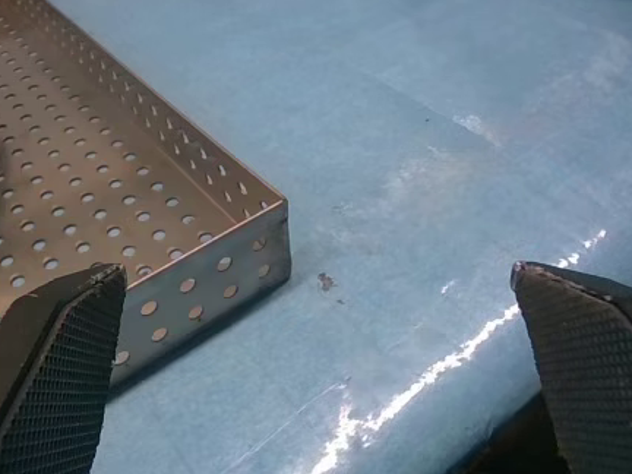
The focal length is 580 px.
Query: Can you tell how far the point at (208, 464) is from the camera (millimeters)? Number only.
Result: 184
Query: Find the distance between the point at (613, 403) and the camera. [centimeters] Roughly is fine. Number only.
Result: 8
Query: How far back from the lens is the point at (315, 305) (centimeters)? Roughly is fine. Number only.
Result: 23
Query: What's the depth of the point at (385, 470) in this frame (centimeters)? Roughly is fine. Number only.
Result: 19
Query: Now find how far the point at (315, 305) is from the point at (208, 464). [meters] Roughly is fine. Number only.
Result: 0.07
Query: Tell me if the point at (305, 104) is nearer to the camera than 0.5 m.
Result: Yes.
